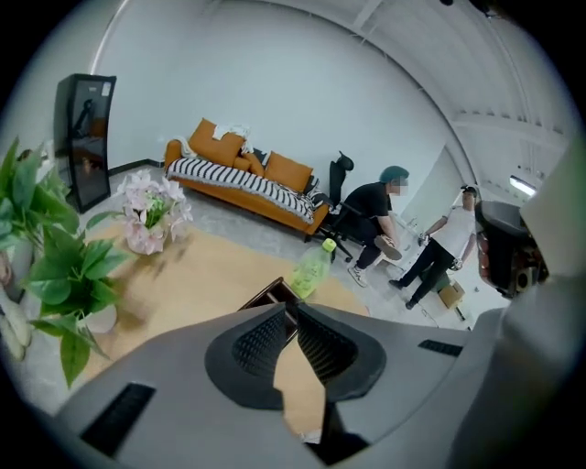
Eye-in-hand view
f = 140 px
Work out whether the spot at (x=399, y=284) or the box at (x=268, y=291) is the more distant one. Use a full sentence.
Given the spot at (x=399, y=284) and the box at (x=268, y=291), the farther one from the lens is the spot at (x=399, y=284).

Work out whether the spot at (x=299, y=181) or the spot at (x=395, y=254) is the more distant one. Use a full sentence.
Given the spot at (x=299, y=181) and the spot at (x=395, y=254), the farther one from the lens is the spot at (x=299, y=181).

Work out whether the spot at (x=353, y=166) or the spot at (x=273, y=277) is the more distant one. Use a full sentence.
Given the spot at (x=353, y=166) and the spot at (x=273, y=277), the farther one from the lens is the spot at (x=353, y=166).

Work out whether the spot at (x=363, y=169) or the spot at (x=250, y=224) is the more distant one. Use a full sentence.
Given the spot at (x=363, y=169) and the spot at (x=250, y=224), the farther one from the lens is the spot at (x=363, y=169).

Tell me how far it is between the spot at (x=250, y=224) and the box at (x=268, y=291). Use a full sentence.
Measured in 3D, the distance from the spot at (x=250, y=224) to the box at (x=268, y=291) is 1.20 meters.

